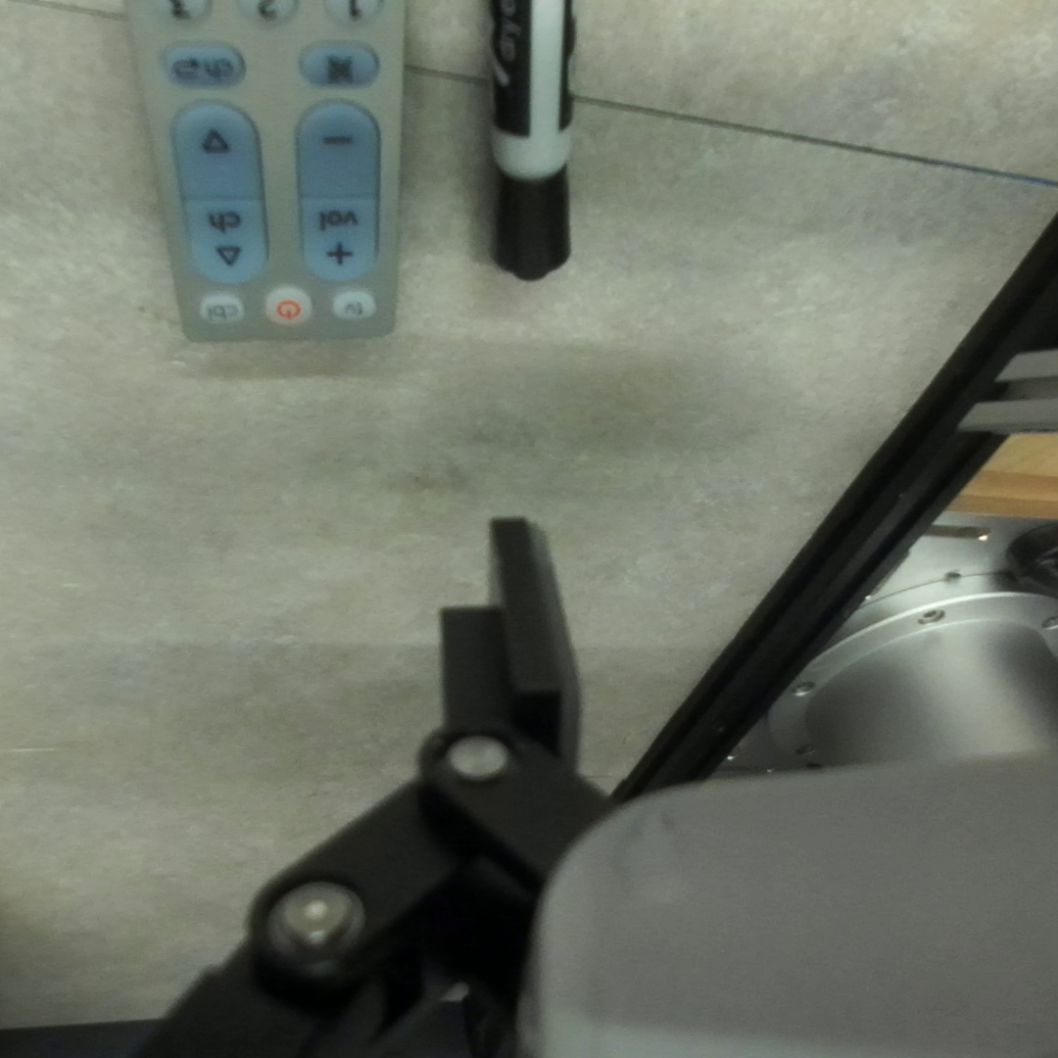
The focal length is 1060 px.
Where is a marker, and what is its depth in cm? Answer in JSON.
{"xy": [532, 160], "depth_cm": 21.3}
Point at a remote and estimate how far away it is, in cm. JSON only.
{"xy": [270, 74], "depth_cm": 18.6}
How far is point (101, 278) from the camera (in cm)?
24.1
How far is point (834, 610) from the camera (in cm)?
37.8
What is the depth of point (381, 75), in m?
0.188
